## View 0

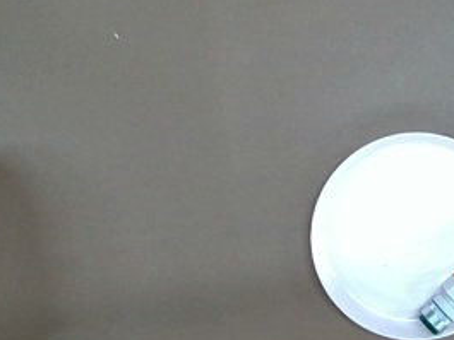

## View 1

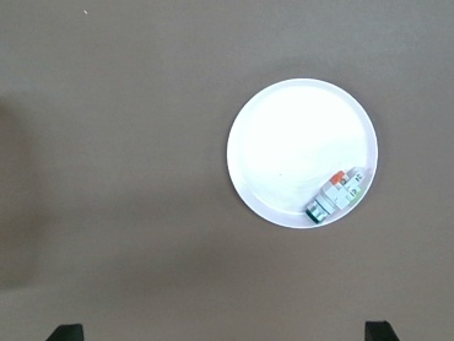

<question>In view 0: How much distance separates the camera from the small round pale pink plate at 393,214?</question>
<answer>57.5 centimeters</answer>
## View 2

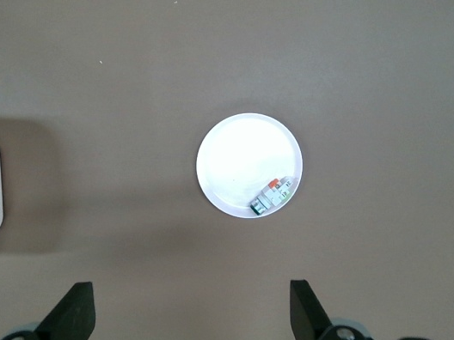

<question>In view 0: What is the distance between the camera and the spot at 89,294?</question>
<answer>63.6 centimeters</answer>
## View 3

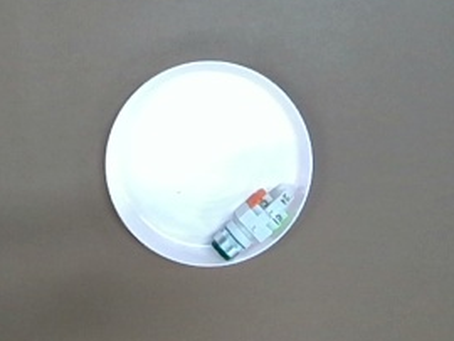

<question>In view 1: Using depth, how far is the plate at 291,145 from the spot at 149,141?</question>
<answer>17.9 centimeters</answer>
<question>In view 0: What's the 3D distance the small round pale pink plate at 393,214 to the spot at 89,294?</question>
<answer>28.9 centimeters</answer>
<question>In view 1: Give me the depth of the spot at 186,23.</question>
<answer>58.2 centimeters</answer>
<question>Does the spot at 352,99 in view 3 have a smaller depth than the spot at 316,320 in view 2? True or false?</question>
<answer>false</answer>
